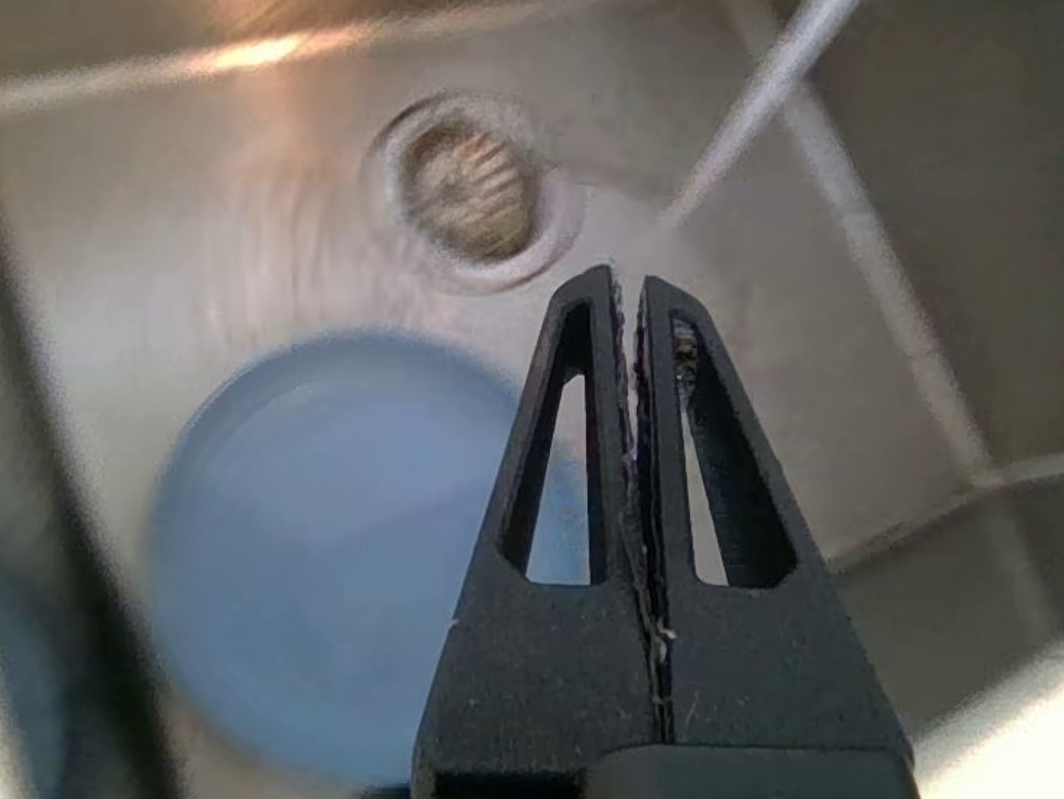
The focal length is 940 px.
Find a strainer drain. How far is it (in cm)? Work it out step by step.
Pixel: (481, 207)
Opposite edges: (414, 106), (530, 276)
Span in the image = sqrt((530 - 414)^2 + (276 - 106)^2) = 206 px
Physical span ≈ 11.2 cm
Distance = focal length * physical span / span in the image = 940 * 11.2 / 206 = 51.1 cm
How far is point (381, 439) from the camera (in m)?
0.452
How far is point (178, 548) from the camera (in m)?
0.401
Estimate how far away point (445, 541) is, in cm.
44.5
